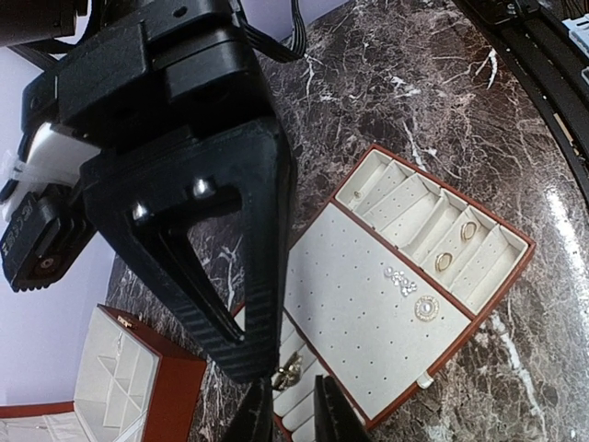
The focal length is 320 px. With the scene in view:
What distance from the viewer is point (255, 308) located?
9.1 cm

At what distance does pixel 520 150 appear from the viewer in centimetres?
19.0

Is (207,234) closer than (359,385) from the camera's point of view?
No

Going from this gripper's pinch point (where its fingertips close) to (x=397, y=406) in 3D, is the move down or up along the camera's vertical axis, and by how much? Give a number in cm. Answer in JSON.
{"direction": "down", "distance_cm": 6.2}

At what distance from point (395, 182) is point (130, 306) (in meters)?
0.444

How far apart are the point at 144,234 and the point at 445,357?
17.2 cm

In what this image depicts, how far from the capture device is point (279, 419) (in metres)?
0.207

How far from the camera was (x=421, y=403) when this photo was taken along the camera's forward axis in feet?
0.564

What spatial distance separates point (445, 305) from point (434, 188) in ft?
0.283

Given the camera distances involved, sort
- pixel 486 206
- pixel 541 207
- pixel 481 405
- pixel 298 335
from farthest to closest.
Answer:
1. pixel 298 335
2. pixel 486 206
3. pixel 541 207
4. pixel 481 405

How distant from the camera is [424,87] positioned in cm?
27.0

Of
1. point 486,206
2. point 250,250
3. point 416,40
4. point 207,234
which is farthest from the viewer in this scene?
point 207,234

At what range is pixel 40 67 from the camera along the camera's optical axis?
1.743 ft

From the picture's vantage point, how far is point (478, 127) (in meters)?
0.221

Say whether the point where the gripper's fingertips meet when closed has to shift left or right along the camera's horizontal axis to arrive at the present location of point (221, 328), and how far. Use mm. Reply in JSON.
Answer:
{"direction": "left", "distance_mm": 23}

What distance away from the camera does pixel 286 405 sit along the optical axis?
0.689 feet

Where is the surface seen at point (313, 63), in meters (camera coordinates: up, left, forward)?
(0.224, -0.038, 0.406)

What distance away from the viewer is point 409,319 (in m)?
0.182

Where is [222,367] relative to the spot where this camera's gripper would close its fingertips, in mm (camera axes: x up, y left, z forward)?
(7, 23, 1)

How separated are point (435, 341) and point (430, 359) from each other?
0.012m

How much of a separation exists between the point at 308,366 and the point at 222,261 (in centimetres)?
17.8

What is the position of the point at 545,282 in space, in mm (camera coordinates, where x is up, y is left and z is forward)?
(-38, -164, 152)

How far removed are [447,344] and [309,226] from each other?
0.146m

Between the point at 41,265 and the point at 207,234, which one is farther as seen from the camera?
the point at 207,234

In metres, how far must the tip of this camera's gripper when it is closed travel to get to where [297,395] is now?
0.138

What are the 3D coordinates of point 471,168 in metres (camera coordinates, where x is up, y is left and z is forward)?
(0.042, -0.143, 0.214)

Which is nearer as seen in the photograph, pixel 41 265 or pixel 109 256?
pixel 41 265
